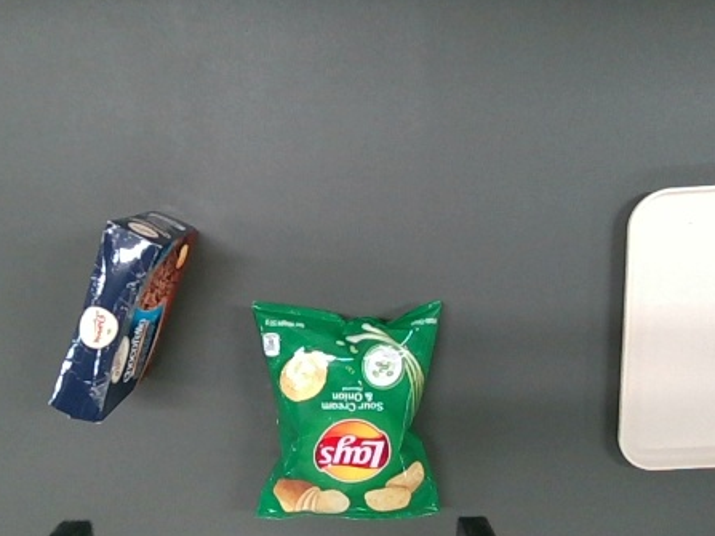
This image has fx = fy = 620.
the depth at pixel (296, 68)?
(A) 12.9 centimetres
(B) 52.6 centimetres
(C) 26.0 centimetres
B
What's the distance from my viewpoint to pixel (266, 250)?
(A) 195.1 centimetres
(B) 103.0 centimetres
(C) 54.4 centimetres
C
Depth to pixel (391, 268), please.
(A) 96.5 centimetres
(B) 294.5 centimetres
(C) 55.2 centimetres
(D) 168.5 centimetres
C
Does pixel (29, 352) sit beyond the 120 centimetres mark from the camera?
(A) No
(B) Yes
A
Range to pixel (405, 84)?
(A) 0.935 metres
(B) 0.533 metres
B
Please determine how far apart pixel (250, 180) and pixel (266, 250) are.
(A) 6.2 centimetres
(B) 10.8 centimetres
A
